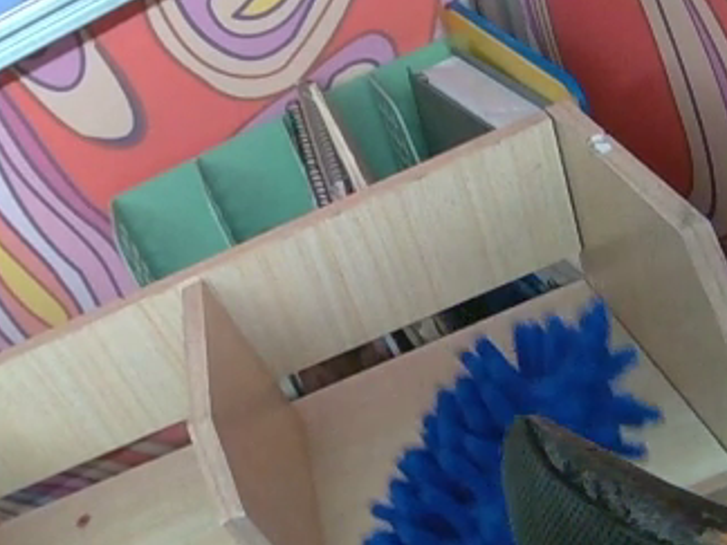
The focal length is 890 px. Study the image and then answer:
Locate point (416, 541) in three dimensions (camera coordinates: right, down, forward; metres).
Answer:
(0.017, 0.087, 0.287)

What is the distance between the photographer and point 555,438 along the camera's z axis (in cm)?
13.6

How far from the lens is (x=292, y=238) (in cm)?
43.7

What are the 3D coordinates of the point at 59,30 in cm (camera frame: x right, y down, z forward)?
(-21.8, -17.5, 62.4)

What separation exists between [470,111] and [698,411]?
0.284m

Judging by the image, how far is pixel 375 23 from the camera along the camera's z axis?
0.743 m

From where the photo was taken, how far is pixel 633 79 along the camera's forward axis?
61.0cm

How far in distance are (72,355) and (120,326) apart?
3.0cm

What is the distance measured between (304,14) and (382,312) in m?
0.341

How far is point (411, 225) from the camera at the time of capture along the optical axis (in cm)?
45.1

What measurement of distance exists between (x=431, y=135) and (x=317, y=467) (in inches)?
13.59

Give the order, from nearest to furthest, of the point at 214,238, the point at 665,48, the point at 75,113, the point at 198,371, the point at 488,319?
the point at 198,371 → the point at 488,319 → the point at 665,48 → the point at 75,113 → the point at 214,238

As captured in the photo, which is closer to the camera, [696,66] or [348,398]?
[348,398]

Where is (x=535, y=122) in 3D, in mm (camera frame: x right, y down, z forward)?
(79, -70, 440)

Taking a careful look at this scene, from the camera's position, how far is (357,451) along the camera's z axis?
467 mm

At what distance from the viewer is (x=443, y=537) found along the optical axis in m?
0.290

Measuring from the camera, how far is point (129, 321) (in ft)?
1.444

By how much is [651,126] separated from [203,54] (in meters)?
0.341

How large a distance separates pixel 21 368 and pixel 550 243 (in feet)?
0.926

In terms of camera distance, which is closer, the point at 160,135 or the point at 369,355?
the point at 369,355

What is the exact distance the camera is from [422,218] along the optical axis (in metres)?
0.450

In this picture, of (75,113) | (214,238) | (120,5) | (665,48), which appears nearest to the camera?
(665,48)

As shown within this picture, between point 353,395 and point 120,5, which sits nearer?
point 353,395
